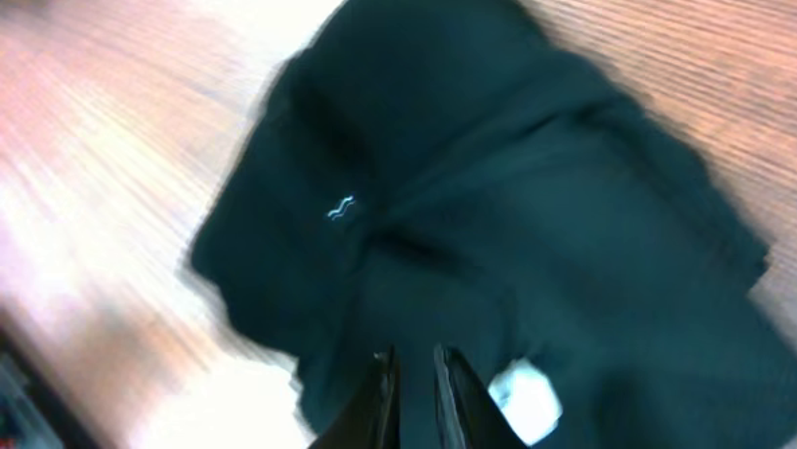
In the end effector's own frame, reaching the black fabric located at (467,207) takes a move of 1.5 centimetres right, 0.1 centimetres up and 7.9 centimetres forward.
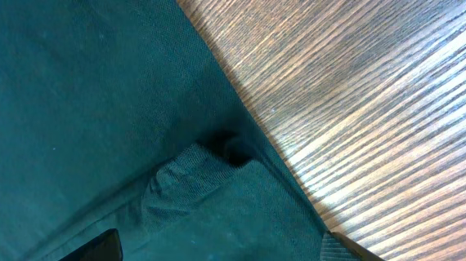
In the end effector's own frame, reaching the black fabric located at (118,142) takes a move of 6.9 centimetres left, 0.4 centimetres up and 8.1 centimetres forward.
